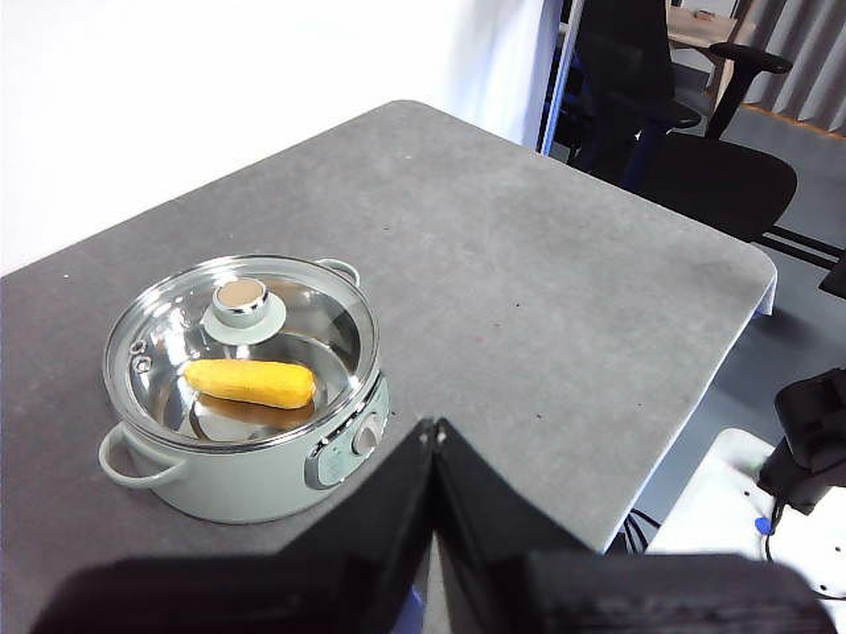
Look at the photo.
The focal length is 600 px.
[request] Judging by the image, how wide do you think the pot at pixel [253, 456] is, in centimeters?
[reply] 24.1 cm wide.
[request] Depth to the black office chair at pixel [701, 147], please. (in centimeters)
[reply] Somewhere near 185.1 cm.
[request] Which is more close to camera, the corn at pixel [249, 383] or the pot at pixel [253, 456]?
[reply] The pot, I think.
